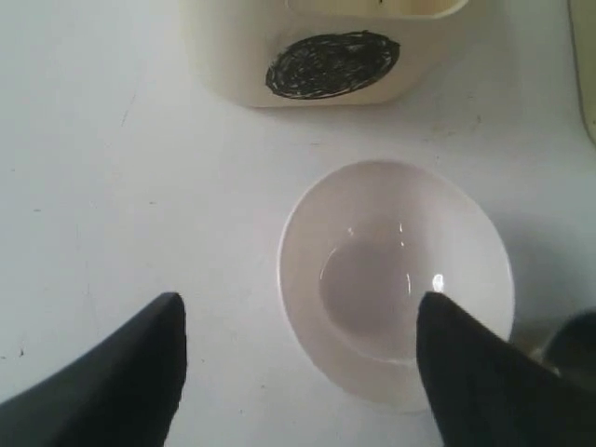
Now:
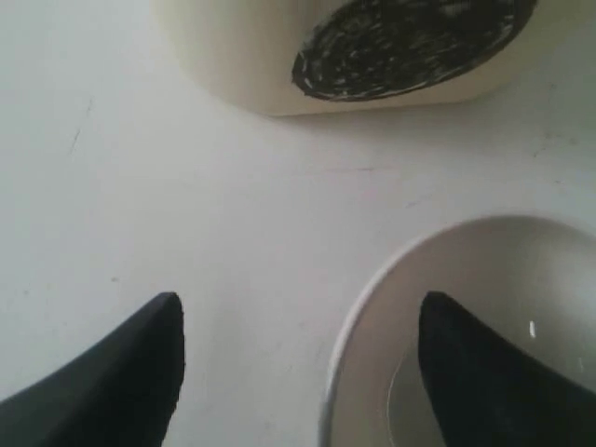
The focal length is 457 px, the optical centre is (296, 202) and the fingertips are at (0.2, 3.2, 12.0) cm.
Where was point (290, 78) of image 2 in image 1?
[264, 82]
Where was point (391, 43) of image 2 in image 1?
[322, 64]
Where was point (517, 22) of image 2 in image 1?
[393, 56]
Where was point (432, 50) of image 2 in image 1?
[348, 69]
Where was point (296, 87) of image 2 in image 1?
[268, 87]
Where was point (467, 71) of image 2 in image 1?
[372, 83]
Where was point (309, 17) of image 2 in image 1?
[274, 48]
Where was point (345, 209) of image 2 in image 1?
[300, 169]
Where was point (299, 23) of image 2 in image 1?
[269, 51]
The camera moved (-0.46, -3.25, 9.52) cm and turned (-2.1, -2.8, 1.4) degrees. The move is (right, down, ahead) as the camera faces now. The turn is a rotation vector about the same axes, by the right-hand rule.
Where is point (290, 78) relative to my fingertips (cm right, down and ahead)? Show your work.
Same point in image 1: (264, 82)
Lens distortion: small
Without the rotation = (264, 82) rotated by (2.1, 2.8, -1.4) degrees = (283, 65)
Parallax in y = 65 - 78 = -13 px
Pixels from centre = 65 - 202 = -137 px
Depth = (focal length * move down - pixels from centre * move ahead) / parallax = (457 * (-3.25) - (-137) * 9.52) / (-13) = (-1485.25 - (-1304.24)) / (-13) = -181.01 / (-13) = 13.9 cm
Right of the camera = (x - centre x) * depth / focal length = (290 - 296) * 13.9 / 457 = -0.2 cm
Down from the camera = (y - centre y) * depth / focal length = (78 - 202) * 13.9 / 457 = -3.8 cm
Offset = (right, down, depth) - fingertips = (-0.2, -3.8, 13.9) - (0.2, 3.2, 12.0) = (-0.4, -7.0, 1.9) cm
Between the fingers? no
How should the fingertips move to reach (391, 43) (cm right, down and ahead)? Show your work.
Same point in image 1: (322, 64)
Lens distortion: small
Without the rotation = (322, 64) rotated by (2.1, 2.8, -1.4) degrees = (341, 44)
Parallax in x = 341 - 391 = -50 px
Pixels from centre = 341 - 296 = 45 px
Depth = (focal length * move right - pixels from centre * move ahead) / parallax = (457 * (-0.46) - 45 * 9.52) / (-50) = (-210.22 - 428.4) / (-50) = -638.62 / (-50) = 12.8 cm
Right of the camera = (x - centre x) * depth / focal length = (391 - 296) * 12.8 / 457 = 2.7 cm
Down from the camera = (y - centre y) * depth / focal length = (43 - 202) * 12.8 / 457 = -4.5 cm
Offset = (right, down, depth) - fingertips = (2.7, -4.5, 12.8) - (0.2, 3.2, 12.0) = (2.5, -7.7, 0.8) cm
Between the fingers? no
